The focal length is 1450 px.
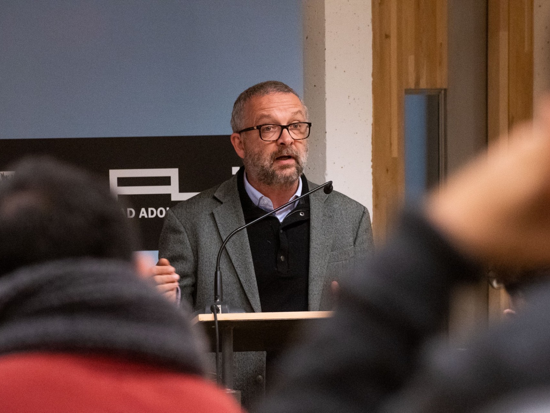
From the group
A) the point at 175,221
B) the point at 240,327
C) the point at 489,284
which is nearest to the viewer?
the point at 489,284

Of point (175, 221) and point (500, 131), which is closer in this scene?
point (175, 221)

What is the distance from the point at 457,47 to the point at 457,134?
1.84ft

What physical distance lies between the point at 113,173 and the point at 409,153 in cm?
196

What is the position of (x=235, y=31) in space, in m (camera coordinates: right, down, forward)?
(-0.24, -1.08, 8.94)

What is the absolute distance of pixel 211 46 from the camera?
8.93m

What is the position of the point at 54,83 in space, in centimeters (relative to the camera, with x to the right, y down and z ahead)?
(-134, -75, 882)

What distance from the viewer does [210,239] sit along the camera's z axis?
643 cm

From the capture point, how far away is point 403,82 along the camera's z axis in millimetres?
9189

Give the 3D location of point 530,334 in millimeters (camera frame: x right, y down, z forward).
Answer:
(121, 61, 685)

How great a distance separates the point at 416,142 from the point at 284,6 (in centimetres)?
124

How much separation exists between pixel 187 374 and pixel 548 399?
100cm

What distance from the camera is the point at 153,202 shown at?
8.56 metres

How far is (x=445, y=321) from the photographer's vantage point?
898 millimetres

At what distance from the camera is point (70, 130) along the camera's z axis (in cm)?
880

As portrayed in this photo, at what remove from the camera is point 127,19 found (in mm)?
8859

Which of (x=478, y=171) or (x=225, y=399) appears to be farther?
(x=225, y=399)

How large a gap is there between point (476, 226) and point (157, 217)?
779cm

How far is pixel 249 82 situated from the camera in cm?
893

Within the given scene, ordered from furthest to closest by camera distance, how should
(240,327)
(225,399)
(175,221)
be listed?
(175,221) > (240,327) > (225,399)

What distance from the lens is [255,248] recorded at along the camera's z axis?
6481 mm

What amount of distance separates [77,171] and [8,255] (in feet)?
0.58

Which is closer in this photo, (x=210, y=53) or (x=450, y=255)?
(x=450, y=255)
